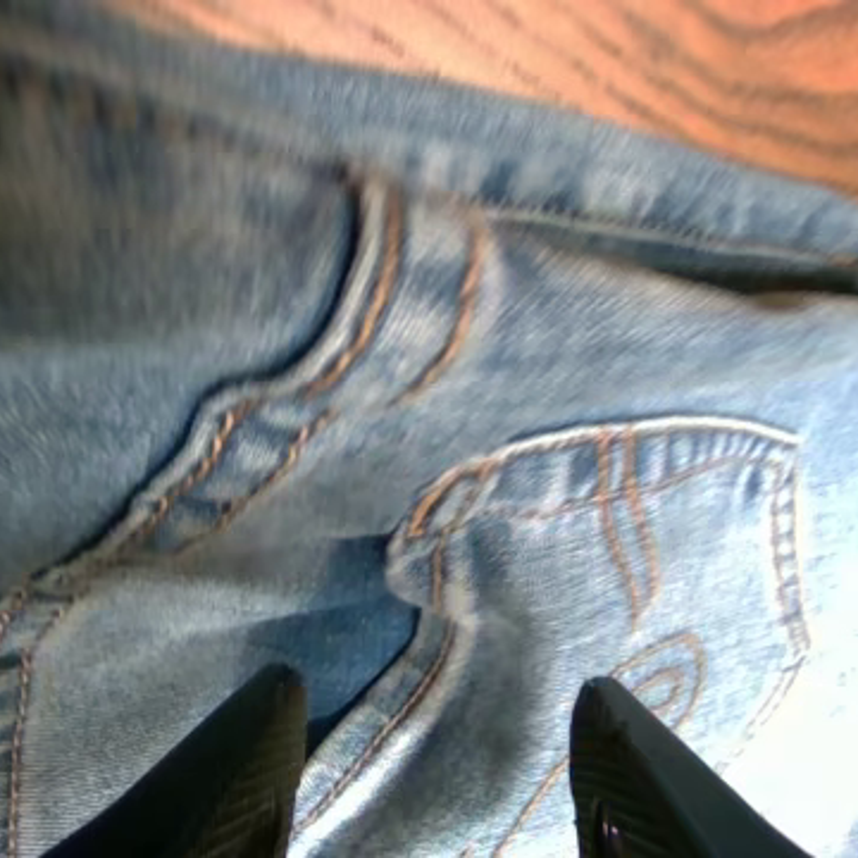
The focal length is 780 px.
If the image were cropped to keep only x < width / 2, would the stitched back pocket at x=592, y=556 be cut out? Yes.
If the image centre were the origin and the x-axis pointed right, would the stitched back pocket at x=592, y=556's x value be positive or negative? Positive.
